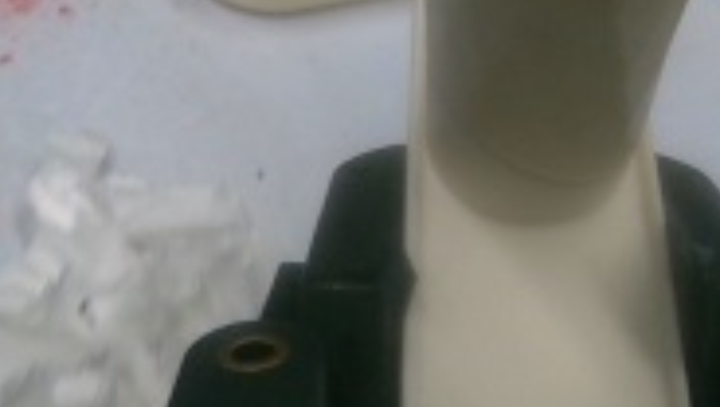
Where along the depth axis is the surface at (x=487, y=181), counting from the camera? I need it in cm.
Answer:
Around 9.2 cm
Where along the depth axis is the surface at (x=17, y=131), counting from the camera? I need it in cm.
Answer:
Around 28.6 cm
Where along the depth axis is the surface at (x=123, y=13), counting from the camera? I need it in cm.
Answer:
Around 32.9 cm
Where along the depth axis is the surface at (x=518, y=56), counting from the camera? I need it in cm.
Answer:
Around 7.8 cm
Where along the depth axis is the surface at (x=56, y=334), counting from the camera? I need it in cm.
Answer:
Around 24.3 cm
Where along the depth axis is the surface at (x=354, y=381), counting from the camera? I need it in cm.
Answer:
Around 8.0 cm
